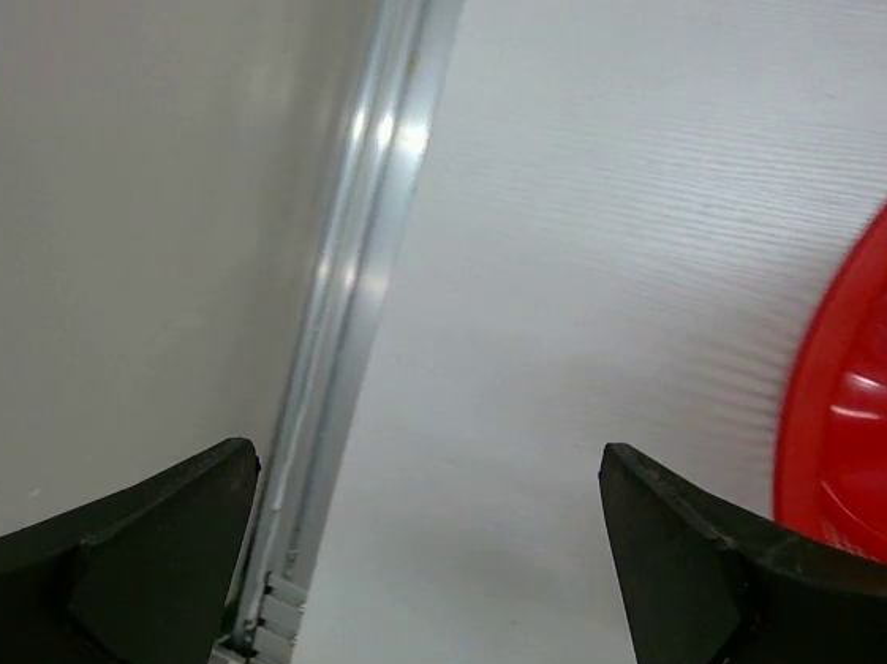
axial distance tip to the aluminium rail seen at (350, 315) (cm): 25.9
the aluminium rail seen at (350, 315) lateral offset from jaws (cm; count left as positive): 7.0
